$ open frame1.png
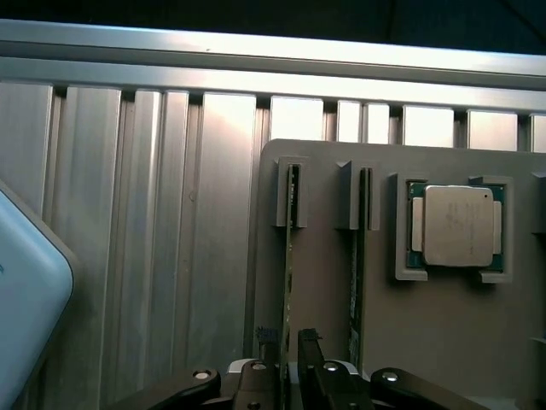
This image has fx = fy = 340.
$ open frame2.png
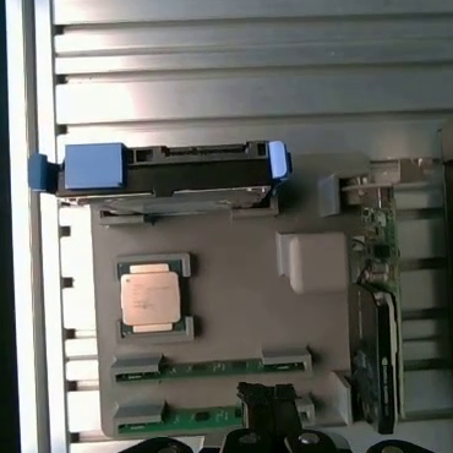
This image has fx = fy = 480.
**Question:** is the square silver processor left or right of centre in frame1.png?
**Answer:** Right.

